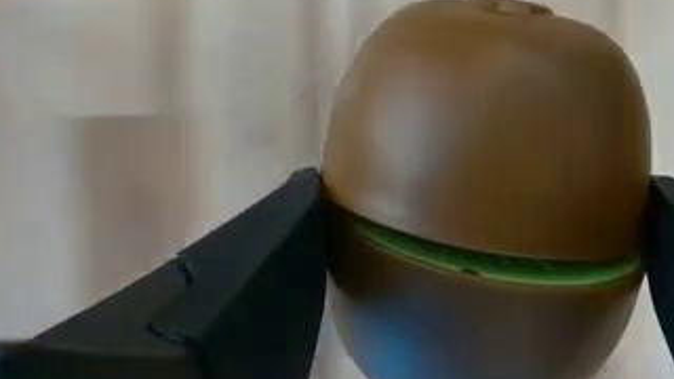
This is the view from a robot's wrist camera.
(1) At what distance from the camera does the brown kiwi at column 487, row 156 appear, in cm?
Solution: 9.3 cm
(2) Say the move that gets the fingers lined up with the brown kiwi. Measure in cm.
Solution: left: 0.2 cm, up: 1.6 cm
